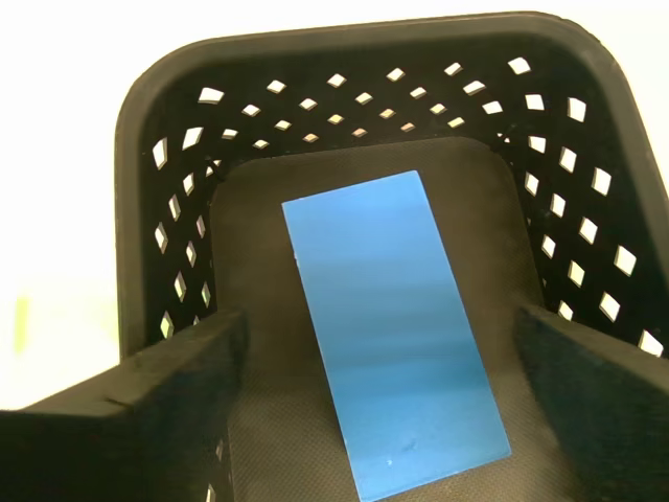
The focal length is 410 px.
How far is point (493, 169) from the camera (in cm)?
16.5
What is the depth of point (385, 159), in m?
0.16
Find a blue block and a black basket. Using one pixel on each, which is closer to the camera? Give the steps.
Blue block: pixel (416, 410), depth ≈ 10.4 cm
Black basket: pixel (509, 109), depth ≈ 14.6 cm
Comparison: 10.4 < 14.6
Closer to the camera: blue block
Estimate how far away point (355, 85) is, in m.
0.13
